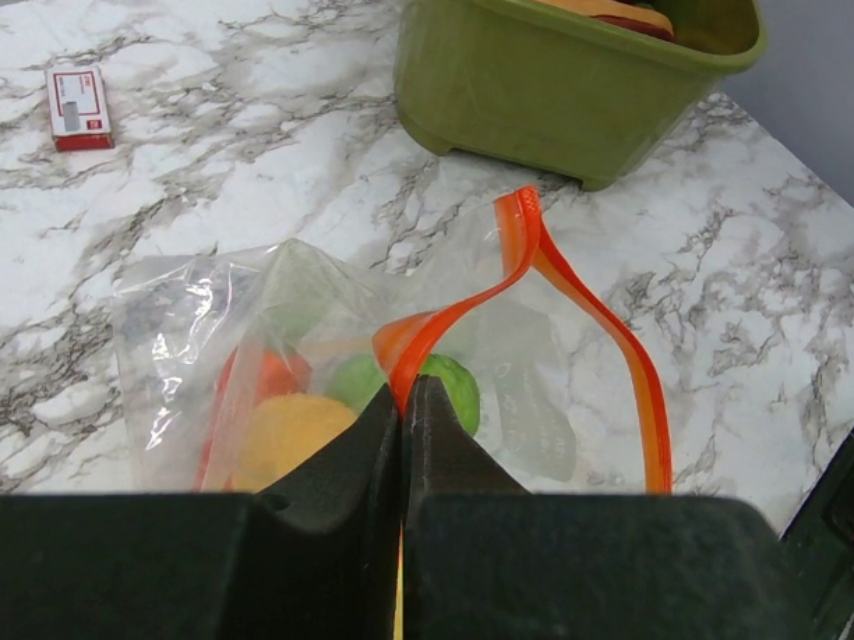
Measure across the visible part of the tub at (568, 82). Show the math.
Real size: about 25.2 cm
Opposite edges: (395, 80), (722, 80)
Size in the image = 722 - 395 = 327 px
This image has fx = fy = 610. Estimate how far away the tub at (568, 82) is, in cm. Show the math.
Distance = focal length * real size / size in the image = 610 * 25.2 / 327 = 47.0 cm
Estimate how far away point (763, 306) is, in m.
0.550
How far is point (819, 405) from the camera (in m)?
0.510
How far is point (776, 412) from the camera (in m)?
0.494
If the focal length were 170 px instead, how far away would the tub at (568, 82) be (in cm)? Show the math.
Distance = focal length * real size / size in the image = 170 * 25.2 / 327 = 13.1 cm
